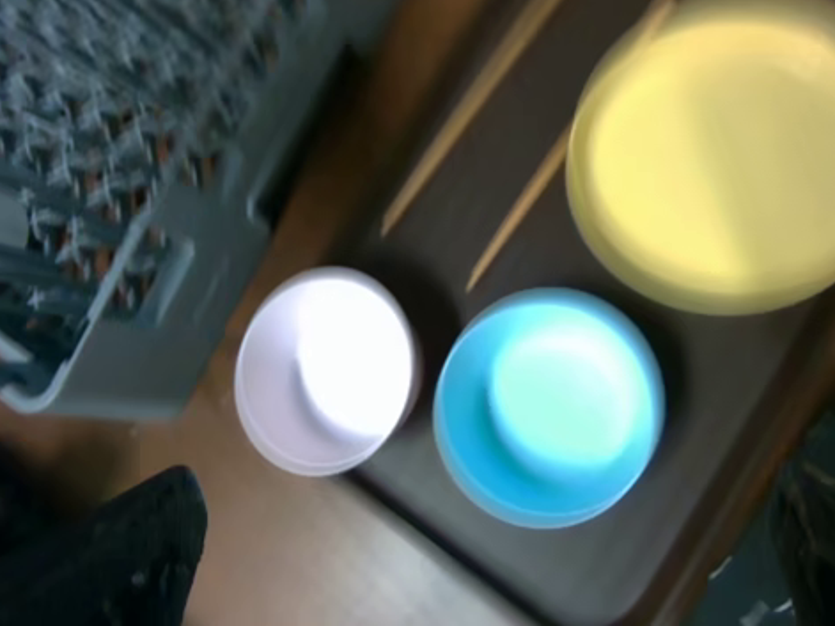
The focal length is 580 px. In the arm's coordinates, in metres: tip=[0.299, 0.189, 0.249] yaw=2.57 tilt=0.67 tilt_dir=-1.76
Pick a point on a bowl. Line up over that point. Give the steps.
Bowl: pixel (548, 398)
Going straight down, the gripper lands at: (601, 441)
Offset right in the image ≈ -0.031 m
Offset up in the image ≈ 0.026 m
Image right, in the arm's axes = (cos(yaw), sin(yaw)) = (cos(2.57), sin(2.57)) = (-0.841, 0.541)
Image up, in the arm's axes = (-sin(yaw), cos(yaw)) = (-0.541, -0.841)
Move = offset right * image right + offset up * image up = -0.031 * (-0.841, 0.541) + 0.026 * (-0.541, -0.841) = (0.012, -0.039) m
New position = tip + move = (0.299, 0.189) + (0.012, -0.039) = (0.311, 0.150) m
Length of the move = sqrt(0.012^2 + (-0.039)^2) = 0.041 m
Already lined up (within 0.02 m)? 0.041 >= 0.02, so no
